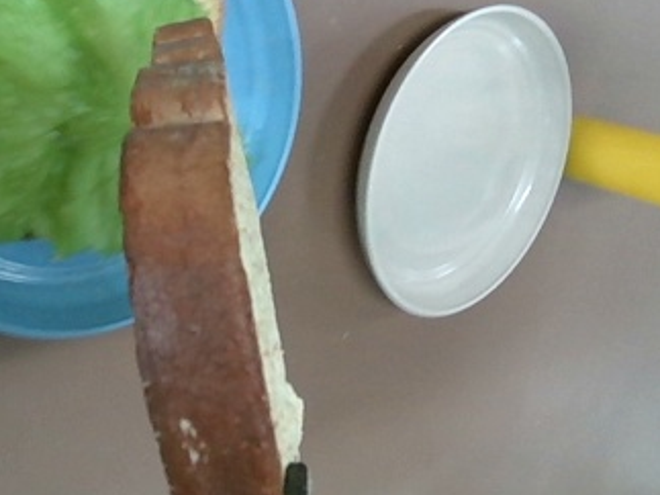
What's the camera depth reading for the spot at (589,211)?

Depth: 69.0 centimetres.

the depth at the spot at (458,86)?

Maybe 50.4 centimetres.

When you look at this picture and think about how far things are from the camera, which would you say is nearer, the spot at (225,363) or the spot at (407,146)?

The spot at (225,363), it seems.

